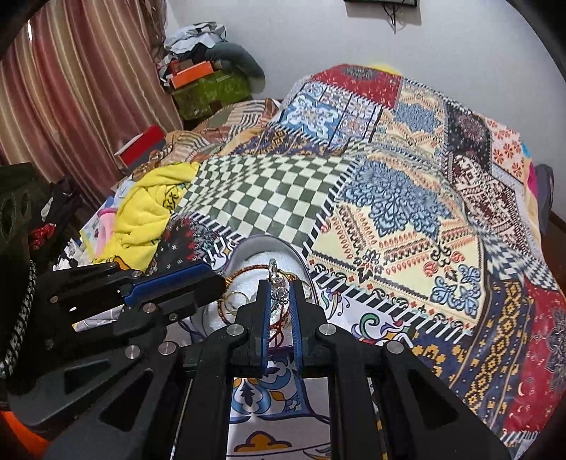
farther item, point (x=146, y=144) vs the case at (x=262, y=246):
point (x=146, y=144)
the silver charm at (x=274, y=271)/the red box at (x=142, y=145) closer to camera:
silver charm
farther-by point (x=376, y=132) vs point (x=335, y=266) (millimeters):
227
closer one (point (x=140, y=228), point (x=422, y=295)):
point (x=422, y=295)
point (x=274, y=422)/point (x=181, y=82) farther from lens:
point (x=181, y=82)
